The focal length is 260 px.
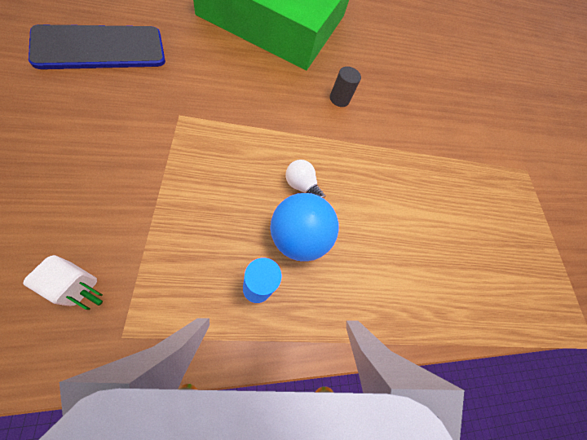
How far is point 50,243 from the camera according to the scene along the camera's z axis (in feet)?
0.80

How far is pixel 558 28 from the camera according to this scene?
631 mm

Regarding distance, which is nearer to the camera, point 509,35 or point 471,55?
point 471,55

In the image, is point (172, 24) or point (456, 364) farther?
point (456, 364)

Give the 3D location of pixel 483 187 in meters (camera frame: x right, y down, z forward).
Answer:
(0.269, -0.047, 0.376)

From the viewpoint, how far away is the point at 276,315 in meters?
0.26

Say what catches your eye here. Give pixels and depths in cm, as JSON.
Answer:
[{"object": "phone", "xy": [94, 46], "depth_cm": 33.0}, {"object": "ball", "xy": [304, 226], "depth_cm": 22.7}, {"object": "bulb", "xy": [303, 178], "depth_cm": 28.7}, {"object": "plug", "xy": [63, 283], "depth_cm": 20.5}, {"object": "cylinder", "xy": [261, 279], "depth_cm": 20.5}]

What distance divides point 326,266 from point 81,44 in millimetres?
403

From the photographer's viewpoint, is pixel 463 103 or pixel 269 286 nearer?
pixel 269 286

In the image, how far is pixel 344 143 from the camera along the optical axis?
357 mm

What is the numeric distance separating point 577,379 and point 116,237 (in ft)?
5.54

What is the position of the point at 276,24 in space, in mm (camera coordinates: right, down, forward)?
(-23, -267, 362)

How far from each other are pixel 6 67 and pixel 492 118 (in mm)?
679

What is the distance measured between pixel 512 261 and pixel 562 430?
1.22 metres

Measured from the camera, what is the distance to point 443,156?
38.7 cm

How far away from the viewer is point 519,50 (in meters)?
0.56

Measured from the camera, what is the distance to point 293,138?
344mm

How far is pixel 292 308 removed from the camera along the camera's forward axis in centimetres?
26.1
